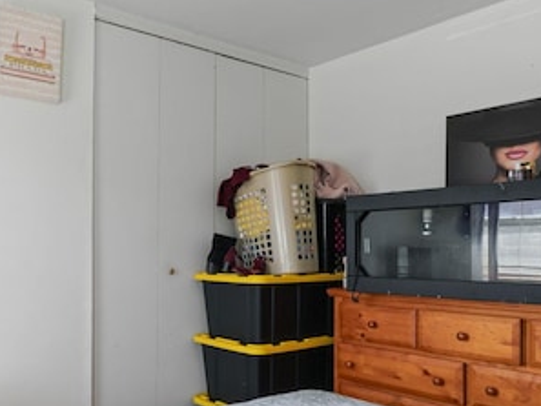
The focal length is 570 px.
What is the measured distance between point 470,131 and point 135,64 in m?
1.80

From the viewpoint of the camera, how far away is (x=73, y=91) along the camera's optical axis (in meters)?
2.80

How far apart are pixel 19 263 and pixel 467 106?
241cm

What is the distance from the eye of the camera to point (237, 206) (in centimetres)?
335

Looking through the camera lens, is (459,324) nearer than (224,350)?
Yes

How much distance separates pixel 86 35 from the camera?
9.39 ft

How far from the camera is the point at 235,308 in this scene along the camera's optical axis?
3.03 metres

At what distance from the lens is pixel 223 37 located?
3.42 meters

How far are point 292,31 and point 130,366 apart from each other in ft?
6.81

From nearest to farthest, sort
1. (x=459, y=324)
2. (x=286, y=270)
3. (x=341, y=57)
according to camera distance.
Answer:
(x=459, y=324)
(x=286, y=270)
(x=341, y=57)

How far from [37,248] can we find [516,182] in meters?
2.10

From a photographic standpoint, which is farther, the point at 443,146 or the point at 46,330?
the point at 443,146

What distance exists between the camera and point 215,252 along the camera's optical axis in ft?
10.8

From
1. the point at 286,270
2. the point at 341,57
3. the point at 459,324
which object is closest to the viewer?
the point at 459,324

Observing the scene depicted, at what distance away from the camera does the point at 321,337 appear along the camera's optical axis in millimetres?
3144

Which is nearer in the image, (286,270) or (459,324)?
(459,324)

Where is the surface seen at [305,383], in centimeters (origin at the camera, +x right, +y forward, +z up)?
(18, 308, -99)

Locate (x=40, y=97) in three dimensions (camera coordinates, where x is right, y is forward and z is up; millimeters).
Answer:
(-1089, 2648, 495)

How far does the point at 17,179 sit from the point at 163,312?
42.0 inches

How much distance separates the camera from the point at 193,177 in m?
3.31

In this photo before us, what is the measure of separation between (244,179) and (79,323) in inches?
48.2

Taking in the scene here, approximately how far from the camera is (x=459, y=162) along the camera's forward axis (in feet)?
10.3

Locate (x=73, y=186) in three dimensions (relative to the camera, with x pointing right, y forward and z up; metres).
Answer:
(-0.98, 2.75, 0.08)
